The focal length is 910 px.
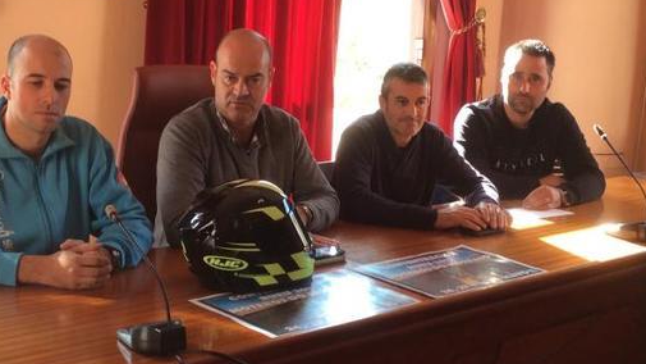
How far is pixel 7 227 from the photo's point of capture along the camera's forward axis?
1.90 meters

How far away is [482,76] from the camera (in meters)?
4.31

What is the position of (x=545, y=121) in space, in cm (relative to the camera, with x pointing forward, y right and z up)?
(299, 73, 20)

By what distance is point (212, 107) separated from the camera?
2318 millimetres

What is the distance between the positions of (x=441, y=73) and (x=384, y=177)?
1.75 m

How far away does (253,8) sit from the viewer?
346cm

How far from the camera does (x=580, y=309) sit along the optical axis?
2.09 meters

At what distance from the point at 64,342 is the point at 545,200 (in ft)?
5.26

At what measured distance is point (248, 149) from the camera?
233cm

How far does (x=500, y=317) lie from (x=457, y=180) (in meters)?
0.88

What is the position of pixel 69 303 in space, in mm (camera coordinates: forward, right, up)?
(1610, -443, -212)

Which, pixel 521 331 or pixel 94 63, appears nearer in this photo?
pixel 521 331

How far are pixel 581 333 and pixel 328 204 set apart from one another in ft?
2.26

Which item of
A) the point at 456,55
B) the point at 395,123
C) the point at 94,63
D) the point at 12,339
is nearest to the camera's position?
the point at 12,339

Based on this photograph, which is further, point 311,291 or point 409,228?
point 409,228

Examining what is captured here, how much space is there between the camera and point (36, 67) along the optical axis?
189 cm

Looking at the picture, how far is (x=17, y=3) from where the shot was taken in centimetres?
294

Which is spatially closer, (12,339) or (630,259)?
(12,339)

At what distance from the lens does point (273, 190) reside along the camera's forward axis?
69.7 inches

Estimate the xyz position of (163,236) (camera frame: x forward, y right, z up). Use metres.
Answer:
(2.28, -0.40, -0.14)

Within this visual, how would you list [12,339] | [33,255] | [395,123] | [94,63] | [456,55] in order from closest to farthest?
[12,339] < [33,255] < [395,123] < [94,63] < [456,55]

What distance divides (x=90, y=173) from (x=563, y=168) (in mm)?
1610

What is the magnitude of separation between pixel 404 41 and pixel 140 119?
198 cm
